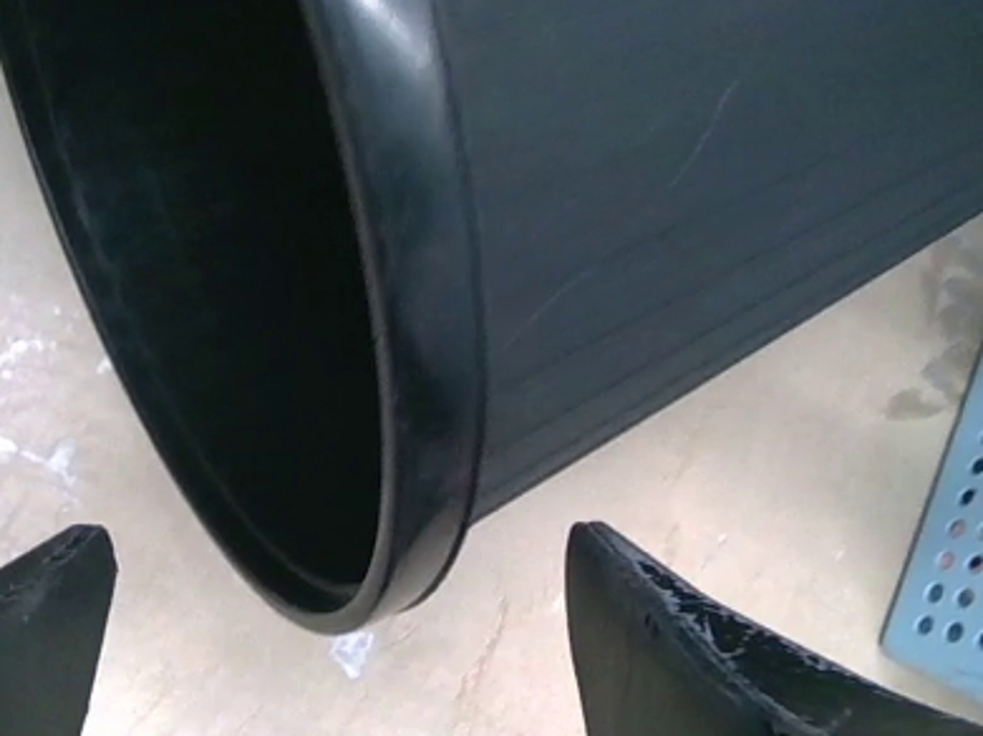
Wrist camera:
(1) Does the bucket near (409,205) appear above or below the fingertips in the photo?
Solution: above
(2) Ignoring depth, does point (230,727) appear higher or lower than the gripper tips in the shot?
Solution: lower
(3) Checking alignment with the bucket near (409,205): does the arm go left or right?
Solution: right
